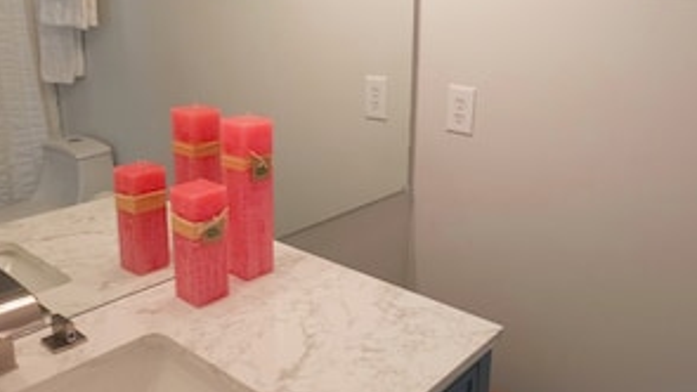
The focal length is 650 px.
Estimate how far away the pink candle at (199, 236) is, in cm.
104.6
